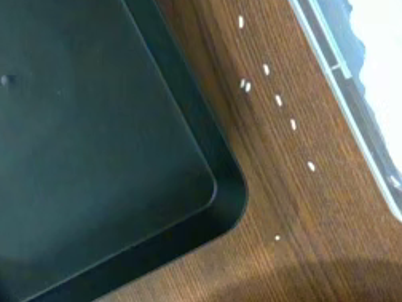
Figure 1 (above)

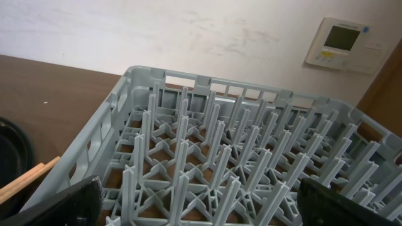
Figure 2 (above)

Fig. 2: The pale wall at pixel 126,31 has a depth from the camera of 0.550 metres.
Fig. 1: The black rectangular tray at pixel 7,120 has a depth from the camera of 0.304 metres.
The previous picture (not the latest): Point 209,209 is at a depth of 0.323 metres.
